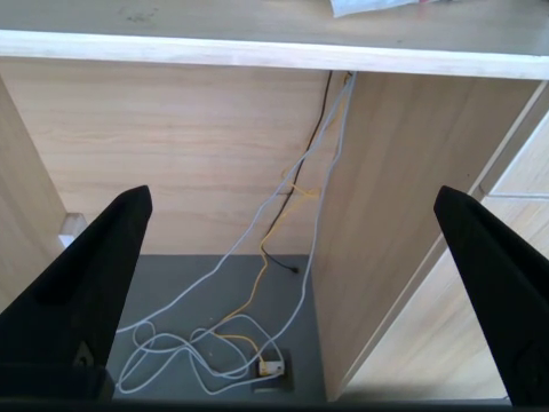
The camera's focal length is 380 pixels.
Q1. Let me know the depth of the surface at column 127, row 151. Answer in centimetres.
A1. 95.3cm or so.

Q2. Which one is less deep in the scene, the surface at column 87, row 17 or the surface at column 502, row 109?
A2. The surface at column 87, row 17, I think.

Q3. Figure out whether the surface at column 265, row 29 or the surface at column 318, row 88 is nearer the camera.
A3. That's the surface at column 265, row 29.

